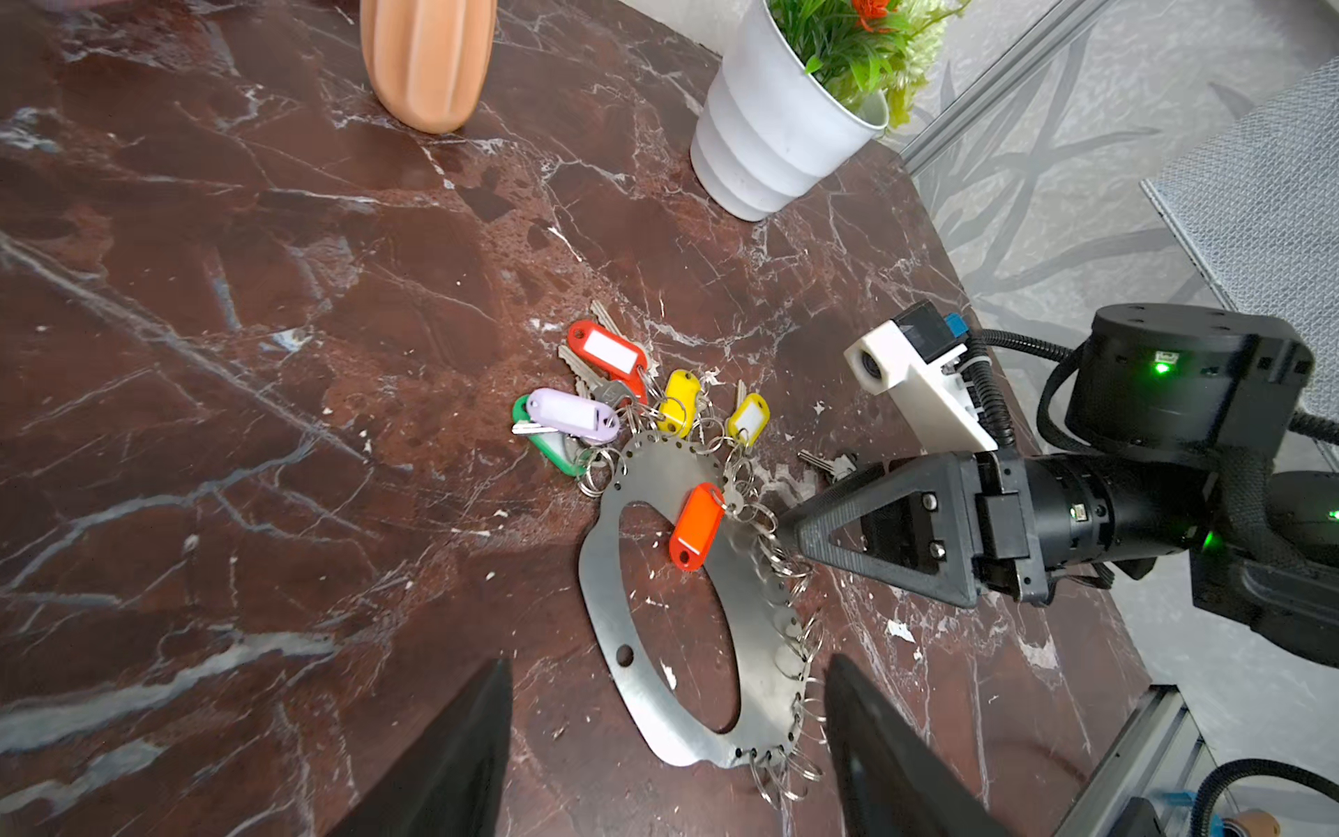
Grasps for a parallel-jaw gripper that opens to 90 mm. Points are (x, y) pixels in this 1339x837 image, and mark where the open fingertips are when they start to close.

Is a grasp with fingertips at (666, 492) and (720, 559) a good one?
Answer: Yes

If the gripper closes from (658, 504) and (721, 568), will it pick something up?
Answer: Yes

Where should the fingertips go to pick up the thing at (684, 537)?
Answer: [[655, 483], [731, 568]]

